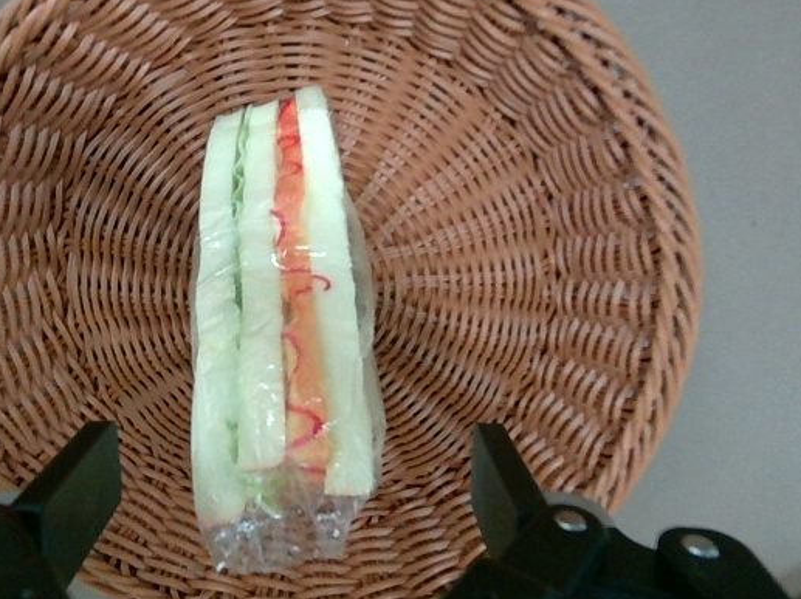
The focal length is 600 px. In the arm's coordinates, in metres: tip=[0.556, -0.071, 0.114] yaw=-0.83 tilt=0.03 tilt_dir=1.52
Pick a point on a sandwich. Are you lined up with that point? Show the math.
Sandwich: pixel (281, 325)
Where the gripper would land: (300, 432)
Gap right in the image ≈ -0.006 m
Gap up in the image ≈ 0.027 m
Image right, in the arm's axes = (cos(yaw), sin(yaw)) = (cos(-0.83), sin(-0.83)) = (0.675, -0.738)
Image up, in the arm's axes = (-sin(yaw), cos(yaw)) = (0.738, 0.675)
Move = gap right × image right + gap up × image up = -0.006 × (0.675, -0.738) + 0.027 × (0.738, 0.675) = (0.016, 0.023) m
Target = tip + move = (0.556, -0.071) + (0.016, 0.023) = (0.572, -0.048) m
Distance to move = √(0.016² + 0.023²) = 0.028 m
Lined up (within 0.02 m)? 0.028 ≥ 0.02, so no
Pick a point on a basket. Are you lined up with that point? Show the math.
Basket: pixel (541, 171)
Where the gripper would land: (300, 432)
Gap right in the image ≈ 0.094 m
Gap up in the image ≈ 0.067 m
Image right, in the arm's axes = (cos(yaw), sin(yaw)) = (cos(-0.83), sin(-0.83)) = (0.675, -0.738)
Image up, in the arm's axes = (-sin(yaw), cos(yaw)) = (0.738, 0.675)
Move = gap right × image right + gap up × image up = 0.094 × (0.675, -0.738) + 0.067 × (0.738, 0.675) = (0.113, -0.024) m
Target = tip + move = (0.556, -0.071) + (0.113, -0.024) = (0.669, -0.095) m
Distance to move = √(0.113² + (-0.024)²) = 0.116 m
Lined up (within 0.02 m)? 0.116 ≥ 0.02, so no
